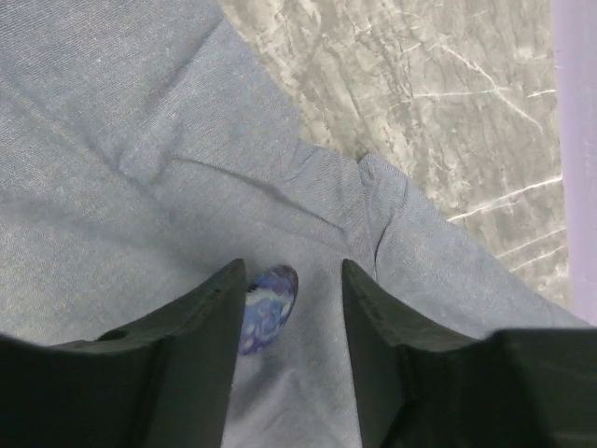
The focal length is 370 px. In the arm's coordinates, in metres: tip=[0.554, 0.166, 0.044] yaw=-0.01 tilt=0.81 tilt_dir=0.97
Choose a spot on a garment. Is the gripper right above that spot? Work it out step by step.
Garment: pixel (156, 165)
Spot straight below the gripper: (267, 251)
Error right in the image ≈ -0.045 m
Error up in the image ≈ 0.042 m
Image right, in the arm's axes = (cos(yaw), sin(yaw)) = (cos(-0.01), sin(-0.01)) = (1.000, -0.010)
Image up, in the arm's axes = (-sin(yaw), cos(yaw)) = (0.010, 1.000)
Move = error right * image right + error up * image up = -0.045 * (1.000, -0.010) + 0.042 * (0.010, 1.000) = (-0.045, 0.042) m
New position = tip + move = (0.554, 0.166) + (-0.045, 0.042) = (0.509, 0.208) m
Length of the move = sqrt((-0.045)^2 + 0.042^2) = 0.062 m
Lined up (within 0.02 m)? 0.062 >= 0.02, so no
